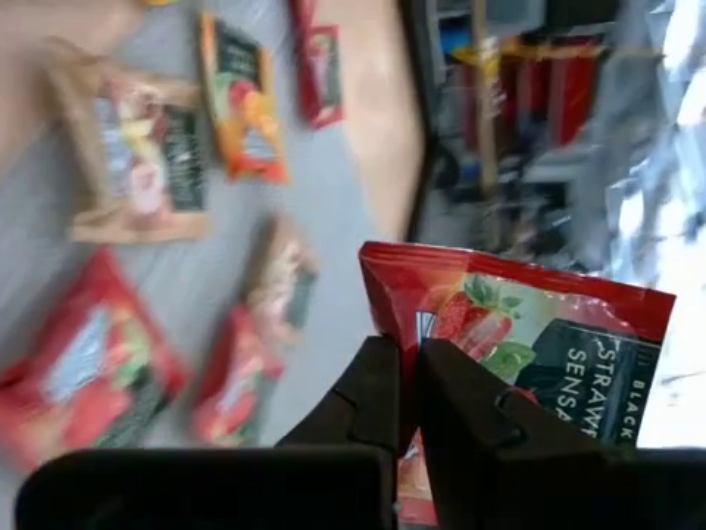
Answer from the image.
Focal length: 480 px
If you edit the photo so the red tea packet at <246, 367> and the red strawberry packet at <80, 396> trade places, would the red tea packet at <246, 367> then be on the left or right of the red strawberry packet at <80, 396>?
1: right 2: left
2
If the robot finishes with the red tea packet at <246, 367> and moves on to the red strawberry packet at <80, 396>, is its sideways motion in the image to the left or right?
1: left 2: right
1
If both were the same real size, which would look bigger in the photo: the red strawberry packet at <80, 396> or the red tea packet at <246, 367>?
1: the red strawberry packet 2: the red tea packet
1
